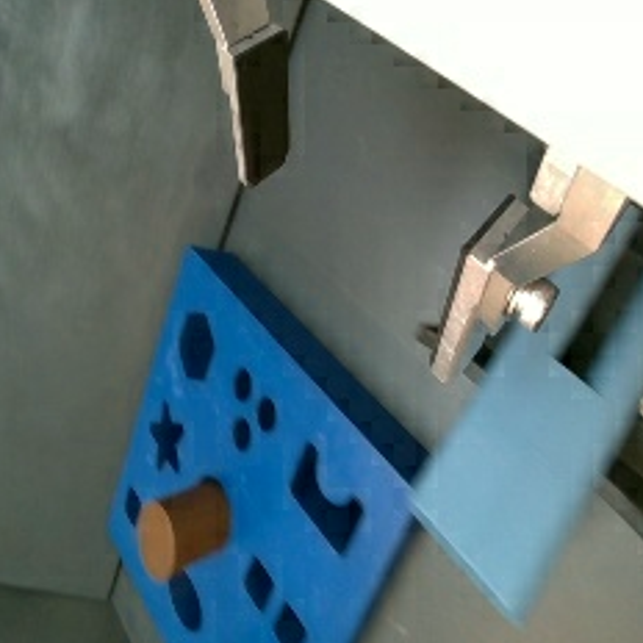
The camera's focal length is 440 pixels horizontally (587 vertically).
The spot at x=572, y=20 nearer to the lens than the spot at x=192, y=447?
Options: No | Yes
Yes

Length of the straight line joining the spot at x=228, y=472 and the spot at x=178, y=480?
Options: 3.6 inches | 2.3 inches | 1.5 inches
2.3 inches

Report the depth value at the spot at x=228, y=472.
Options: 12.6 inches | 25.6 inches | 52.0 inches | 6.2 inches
12.6 inches

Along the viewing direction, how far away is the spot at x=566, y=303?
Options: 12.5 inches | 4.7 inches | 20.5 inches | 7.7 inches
7.7 inches

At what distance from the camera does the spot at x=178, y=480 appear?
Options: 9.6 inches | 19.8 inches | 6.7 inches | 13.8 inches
13.8 inches

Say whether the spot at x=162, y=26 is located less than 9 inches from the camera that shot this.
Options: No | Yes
No

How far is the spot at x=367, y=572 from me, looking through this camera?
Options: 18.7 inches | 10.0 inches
10.0 inches

